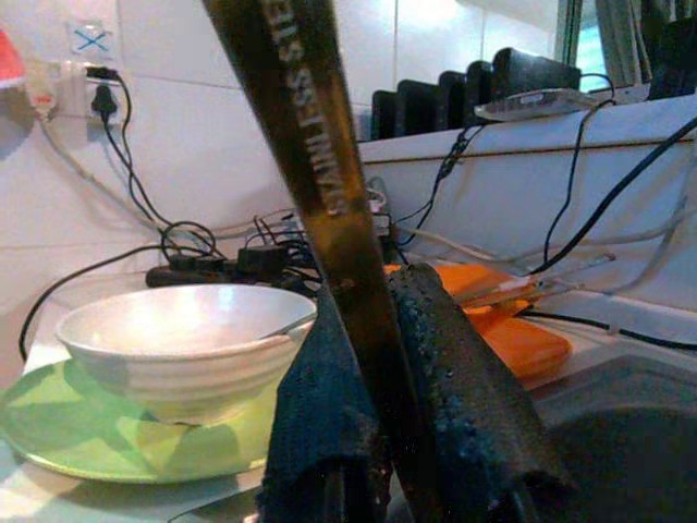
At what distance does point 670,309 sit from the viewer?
16.24 inches

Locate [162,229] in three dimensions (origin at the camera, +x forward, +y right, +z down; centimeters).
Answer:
(74.8, -31.6, -4.5)

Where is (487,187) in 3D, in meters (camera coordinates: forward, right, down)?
(0.587, 0.188, -0.091)

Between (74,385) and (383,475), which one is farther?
(74,385)

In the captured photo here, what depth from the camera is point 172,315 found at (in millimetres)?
322

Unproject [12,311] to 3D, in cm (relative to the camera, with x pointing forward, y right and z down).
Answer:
(66.2, -50.8, 8.4)

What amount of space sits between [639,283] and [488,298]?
0.164 metres

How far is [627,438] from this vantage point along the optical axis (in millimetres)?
306

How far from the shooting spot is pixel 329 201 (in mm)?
58

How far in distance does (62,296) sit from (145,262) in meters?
0.177

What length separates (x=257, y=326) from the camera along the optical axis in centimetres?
31.0

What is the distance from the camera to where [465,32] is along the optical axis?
3.316 feet

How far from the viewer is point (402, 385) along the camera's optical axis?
0.067 m

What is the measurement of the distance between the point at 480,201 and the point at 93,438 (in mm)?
513

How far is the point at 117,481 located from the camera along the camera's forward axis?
0.210 m

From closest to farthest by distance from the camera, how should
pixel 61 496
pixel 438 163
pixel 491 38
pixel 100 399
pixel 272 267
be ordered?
pixel 61 496
pixel 100 399
pixel 272 267
pixel 438 163
pixel 491 38

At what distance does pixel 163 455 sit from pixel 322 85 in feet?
0.778

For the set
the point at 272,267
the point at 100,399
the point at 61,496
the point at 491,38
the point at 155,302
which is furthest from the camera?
the point at 491,38

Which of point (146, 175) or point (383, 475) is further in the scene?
point (146, 175)

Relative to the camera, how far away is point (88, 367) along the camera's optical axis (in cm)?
22.3

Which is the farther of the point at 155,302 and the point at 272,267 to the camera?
the point at 272,267

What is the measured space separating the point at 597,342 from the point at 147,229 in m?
0.675

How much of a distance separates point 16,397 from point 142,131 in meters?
0.531
